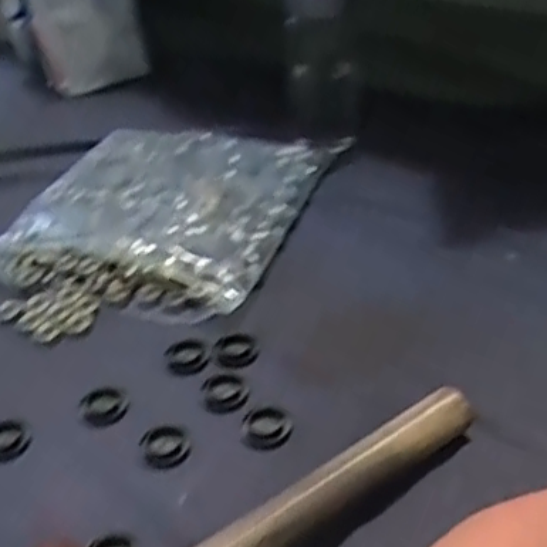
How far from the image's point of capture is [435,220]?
2.476ft

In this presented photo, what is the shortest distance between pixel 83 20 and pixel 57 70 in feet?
0.254

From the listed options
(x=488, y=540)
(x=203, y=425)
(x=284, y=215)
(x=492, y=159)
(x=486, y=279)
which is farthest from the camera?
(x=492, y=159)

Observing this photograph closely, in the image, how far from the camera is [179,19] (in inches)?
41.74

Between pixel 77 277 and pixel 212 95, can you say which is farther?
pixel 212 95

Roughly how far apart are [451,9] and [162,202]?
342 millimetres

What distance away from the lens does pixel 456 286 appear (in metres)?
0.678

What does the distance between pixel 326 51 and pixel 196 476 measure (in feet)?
1.722

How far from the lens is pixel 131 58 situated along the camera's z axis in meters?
1.069

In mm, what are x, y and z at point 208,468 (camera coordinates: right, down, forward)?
(-41, 123, 509)

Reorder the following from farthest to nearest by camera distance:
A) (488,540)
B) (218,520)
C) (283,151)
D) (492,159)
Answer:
(492,159) > (283,151) > (218,520) > (488,540)

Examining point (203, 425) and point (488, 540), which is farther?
point (203, 425)

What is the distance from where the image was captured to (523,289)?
2.093 feet

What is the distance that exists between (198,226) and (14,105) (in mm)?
486

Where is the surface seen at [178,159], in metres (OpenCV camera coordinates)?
(-0.097, -0.115, 0.823)

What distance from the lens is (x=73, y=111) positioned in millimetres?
1055

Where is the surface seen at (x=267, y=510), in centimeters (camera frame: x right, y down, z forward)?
(-0.3, 12.7, 43.2)

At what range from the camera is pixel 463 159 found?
1.101m

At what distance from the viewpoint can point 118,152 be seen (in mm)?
828

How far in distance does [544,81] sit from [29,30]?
2.103 feet

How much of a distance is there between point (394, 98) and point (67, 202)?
46.1 centimetres

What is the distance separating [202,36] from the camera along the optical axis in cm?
107.6
